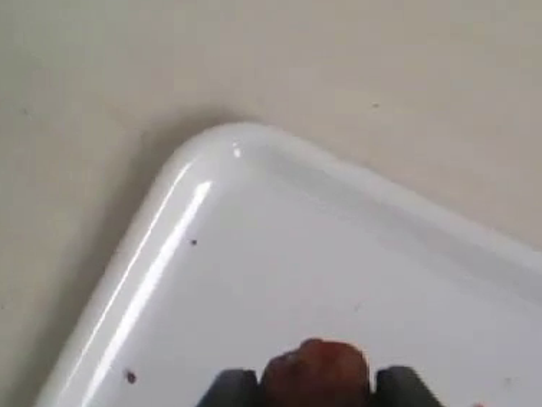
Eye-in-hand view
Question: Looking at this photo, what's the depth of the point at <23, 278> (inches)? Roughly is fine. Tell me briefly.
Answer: The depth of the point at <23, 278> is 10in.

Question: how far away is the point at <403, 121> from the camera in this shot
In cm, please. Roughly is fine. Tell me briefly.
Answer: The camera is separated from the point at <403, 121> by 24cm.

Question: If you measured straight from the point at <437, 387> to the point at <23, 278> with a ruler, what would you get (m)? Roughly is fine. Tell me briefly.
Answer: The actual distance between the point at <437, 387> and the point at <23, 278> is close to 0.14m.

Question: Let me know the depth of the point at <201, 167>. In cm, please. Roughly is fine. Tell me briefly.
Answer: The distance from the camera to the point at <201, 167> is 24cm.

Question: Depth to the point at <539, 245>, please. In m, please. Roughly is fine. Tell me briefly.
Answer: The point at <539, 245> appears at a camera distance of 0.23m.

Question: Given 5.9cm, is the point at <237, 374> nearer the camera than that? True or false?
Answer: false

